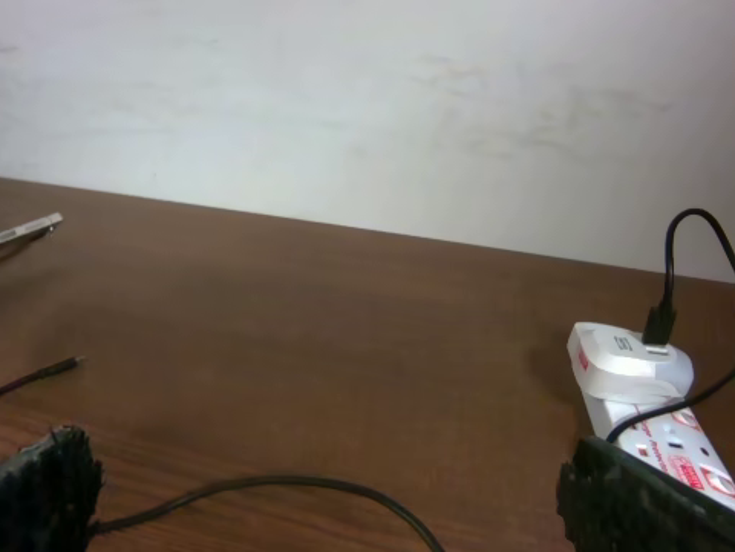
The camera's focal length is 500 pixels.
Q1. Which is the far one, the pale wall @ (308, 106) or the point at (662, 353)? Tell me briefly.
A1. I think the pale wall @ (308, 106).

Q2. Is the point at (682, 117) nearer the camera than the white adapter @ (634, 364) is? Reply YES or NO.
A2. NO

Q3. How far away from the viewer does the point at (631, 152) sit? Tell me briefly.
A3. 55.6 cm or so.

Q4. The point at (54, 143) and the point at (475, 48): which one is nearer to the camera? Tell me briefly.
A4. Looks like the point at (475, 48).

